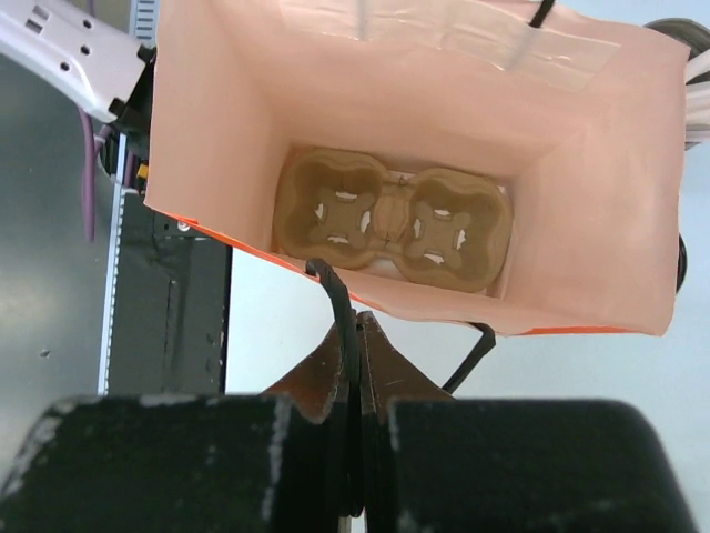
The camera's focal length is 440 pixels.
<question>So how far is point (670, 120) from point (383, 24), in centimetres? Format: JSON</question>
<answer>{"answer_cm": 13.8}</answer>
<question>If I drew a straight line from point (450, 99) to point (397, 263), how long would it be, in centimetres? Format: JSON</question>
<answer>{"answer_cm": 16.6}</answer>
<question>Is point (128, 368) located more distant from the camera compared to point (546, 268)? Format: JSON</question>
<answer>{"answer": true}</answer>
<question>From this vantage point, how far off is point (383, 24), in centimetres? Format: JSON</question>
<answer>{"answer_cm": 21.7}</answer>
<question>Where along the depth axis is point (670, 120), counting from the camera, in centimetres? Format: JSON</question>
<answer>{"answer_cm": 17.9}</answer>
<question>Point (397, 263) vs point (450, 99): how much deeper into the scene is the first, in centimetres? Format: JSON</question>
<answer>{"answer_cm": 12.9}</answer>
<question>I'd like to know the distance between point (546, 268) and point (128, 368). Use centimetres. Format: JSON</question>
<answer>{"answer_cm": 41.8}</answer>
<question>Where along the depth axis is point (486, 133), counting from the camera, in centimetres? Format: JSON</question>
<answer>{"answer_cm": 30.8}</answer>
